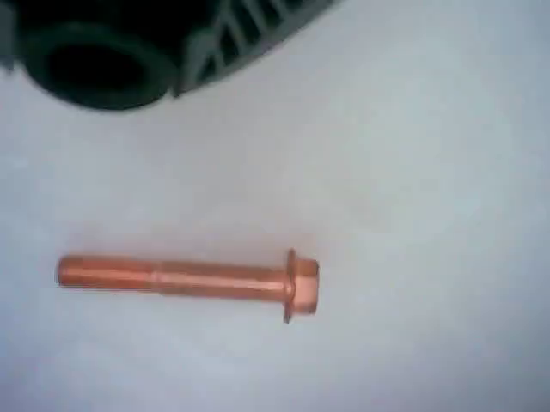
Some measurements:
(1) Distance of the spot at pixel 431,389 from the lens?
[1] 10.7 centimetres
[2] 5.7 centimetres
[3] 36.8 centimetres
[4] 19.8 centimetres
Solution: 4
(2) Distance of the spot at pixel 446,376 from the lens?
[1] 13.4 centimetres
[2] 20.2 centimetres
[3] 8.9 centimetres
Solution: 2
(3) Estimate the camera's range to the spot at pixel 198,366.
[1] 14.2 centimetres
[2] 20.1 centimetres
Solution: 2
(4) Tell me how far into the scene the spot at pixel 100,348 sits, measured from the camera.
[1] 20.4 centimetres
[2] 65.1 centimetres
[3] 36.4 centimetres
Solution: 1
(5) How far away does the spot at pixel 485,386 sit from the point where this was shot?
[1] 70.9 centimetres
[2] 10.6 centimetres
[3] 20.0 centimetres
[4] 37.6 centimetres
Solution: 3
(6) Between the spot at pixel 100,348 and the spot at pixel 198,366, how far is it?
[1] 19.7 centimetres
[2] 10.1 centimetres
[3] 5.2 centimetres
Solution: 3
